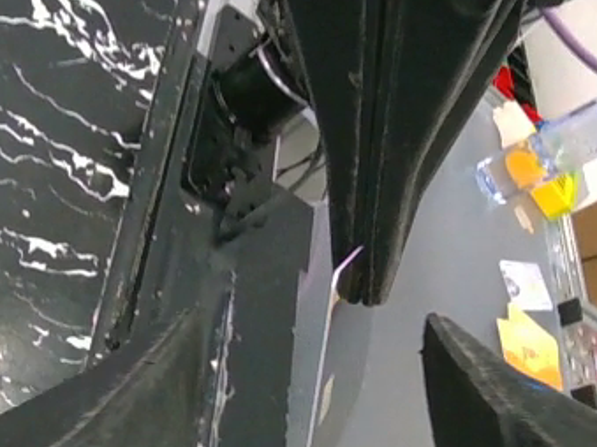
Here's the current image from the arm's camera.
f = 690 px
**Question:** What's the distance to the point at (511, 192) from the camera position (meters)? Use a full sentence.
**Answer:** The range from the camera to the point at (511, 192) is 0.777 meters.

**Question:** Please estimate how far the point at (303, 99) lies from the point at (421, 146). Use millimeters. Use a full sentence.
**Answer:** The distance from the point at (303, 99) to the point at (421, 146) is 361 millimeters.

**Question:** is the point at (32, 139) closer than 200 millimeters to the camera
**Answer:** No.

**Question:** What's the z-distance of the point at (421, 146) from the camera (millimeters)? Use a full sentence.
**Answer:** The point at (421, 146) sits 132 millimeters from the camera.

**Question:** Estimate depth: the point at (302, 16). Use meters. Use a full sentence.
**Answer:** The point at (302, 16) appears at a camera distance of 0.121 meters.

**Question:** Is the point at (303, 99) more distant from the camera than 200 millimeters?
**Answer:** Yes.

